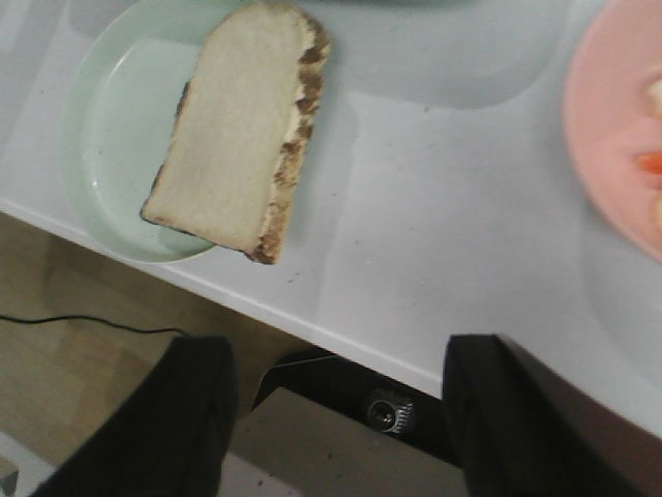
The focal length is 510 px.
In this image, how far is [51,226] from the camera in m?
0.376

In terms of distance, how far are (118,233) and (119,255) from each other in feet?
0.070

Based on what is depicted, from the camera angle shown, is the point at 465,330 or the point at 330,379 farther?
the point at 330,379

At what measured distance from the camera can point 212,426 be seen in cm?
9.2

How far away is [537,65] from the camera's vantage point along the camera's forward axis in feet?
0.878

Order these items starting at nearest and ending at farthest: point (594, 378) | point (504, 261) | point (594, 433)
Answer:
point (594, 433), point (594, 378), point (504, 261)

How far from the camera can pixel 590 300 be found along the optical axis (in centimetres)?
23.7

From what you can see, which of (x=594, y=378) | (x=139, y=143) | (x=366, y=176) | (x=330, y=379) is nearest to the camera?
(x=594, y=378)

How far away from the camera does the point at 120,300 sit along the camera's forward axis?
1368 mm

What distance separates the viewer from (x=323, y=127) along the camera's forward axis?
30.5cm

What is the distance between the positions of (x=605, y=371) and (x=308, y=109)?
0.189m

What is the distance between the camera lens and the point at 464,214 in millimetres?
266

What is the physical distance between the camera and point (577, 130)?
223 mm

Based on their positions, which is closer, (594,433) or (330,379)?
(594,433)

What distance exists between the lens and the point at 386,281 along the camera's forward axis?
274 mm

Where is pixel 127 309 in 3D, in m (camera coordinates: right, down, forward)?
(-0.530, 0.192, 1.355)

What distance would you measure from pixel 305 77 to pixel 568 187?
5.65 inches

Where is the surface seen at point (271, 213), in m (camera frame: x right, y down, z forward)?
(-0.029, -0.012, 0.264)

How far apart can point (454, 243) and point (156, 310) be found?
118.8 centimetres

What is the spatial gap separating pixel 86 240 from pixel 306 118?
0.194m

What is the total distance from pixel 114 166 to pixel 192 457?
1.032 ft

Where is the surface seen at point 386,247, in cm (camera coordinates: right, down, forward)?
(3.2, 0.6, 27.8)

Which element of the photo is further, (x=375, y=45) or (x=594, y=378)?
(x=375, y=45)
